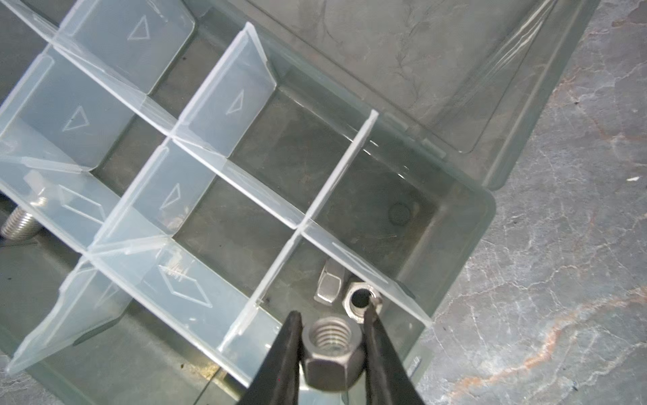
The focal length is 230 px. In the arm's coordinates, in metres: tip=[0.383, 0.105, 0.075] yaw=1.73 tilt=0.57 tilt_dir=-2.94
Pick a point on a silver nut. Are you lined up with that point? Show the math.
Silver nut: pixel (333, 276)
Going straight down, the gripper lands at: (329, 327)
Offset right in the image ≈ 0.001 m
Offset up in the image ≈ 0.007 m
Image right, in the arm's axes = (cos(yaw), sin(yaw)) = (cos(1.73), sin(1.73)) = (-0.159, 0.987)
Image up, in the arm's axes = (-sin(yaw), cos(yaw)) = (-0.987, -0.159)
Move = offset right × image right + offset up × image up = 0.001 × (-0.159, 0.987) + 0.007 × (-0.987, -0.159) = (-0.007, 0.000) m
Target = tip + move = (0.383, 0.105) + (-0.007, 0.000) = (0.376, 0.105) m
Length of the move = √((-0.007)² + 0.000²) = 0.007 m
Lined up (within 0.02 m)? 0.007 < 0.02, so yes
